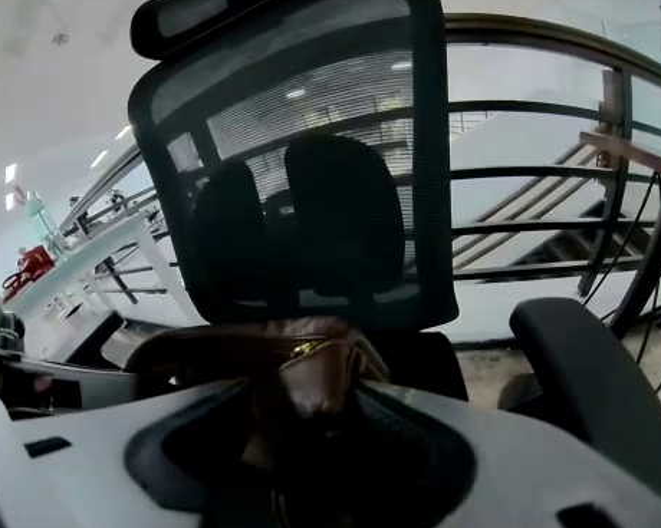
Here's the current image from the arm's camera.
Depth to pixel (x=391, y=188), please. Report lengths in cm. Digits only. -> 25.5
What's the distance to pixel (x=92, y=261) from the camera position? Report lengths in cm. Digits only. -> 43.8
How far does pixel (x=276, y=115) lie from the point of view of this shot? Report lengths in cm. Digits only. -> 24.7
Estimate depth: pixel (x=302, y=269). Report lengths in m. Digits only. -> 0.317
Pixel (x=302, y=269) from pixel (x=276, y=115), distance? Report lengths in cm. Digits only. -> 21.6
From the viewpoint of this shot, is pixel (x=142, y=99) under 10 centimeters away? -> Nope
